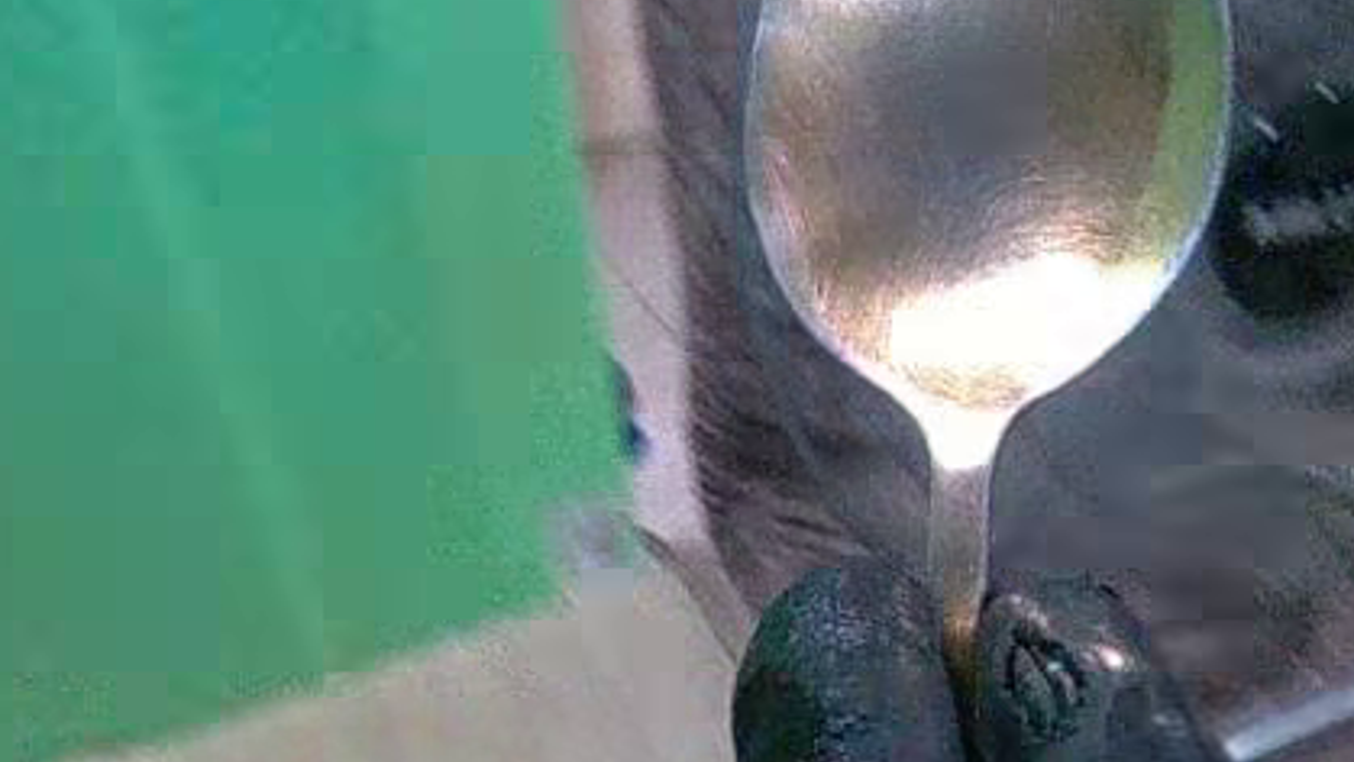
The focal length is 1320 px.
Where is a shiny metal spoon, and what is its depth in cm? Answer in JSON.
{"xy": [987, 101], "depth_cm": 11.7}
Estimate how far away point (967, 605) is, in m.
0.103
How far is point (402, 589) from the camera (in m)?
0.294
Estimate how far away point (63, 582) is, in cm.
25.4
